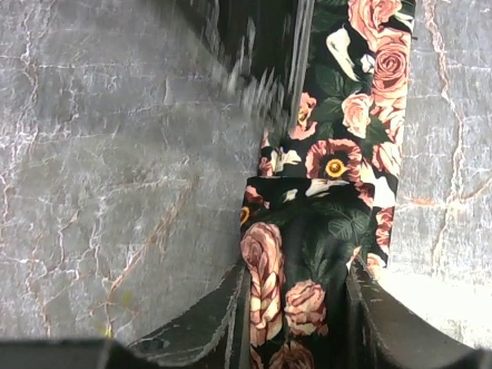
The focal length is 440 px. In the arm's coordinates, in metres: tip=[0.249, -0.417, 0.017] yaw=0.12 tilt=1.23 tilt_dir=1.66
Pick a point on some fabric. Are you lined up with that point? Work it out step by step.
Fabric: at (320, 197)
Where the gripper would land, going straight down: (303, 262)
Gap right in the image ≈ 0.004 m
Gap up in the image ≈ 0.015 m
Image right, in the arm's axes = (cos(yaw), sin(yaw)) = (cos(0.12), sin(0.12)) = (0.993, 0.120)
Image up, in the arm's axes = (-sin(yaw), cos(yaw)) = (-0.120, 0.993)
Move = gap right × image right + gap up × image up = 0.004 × (0.993, 0.120) + 0.015 × (-0.120, 0.993) = (0.002, 0.015) m
Target = tip + move = (0.249, -0.417) + (0.002, 0.015) = (0.251, -0.402) m
Distance to move = √(0.002² + 0.015²) = 0.015 m
Lined up (within 0.02 m)? 0.015 < 0.02, so yes
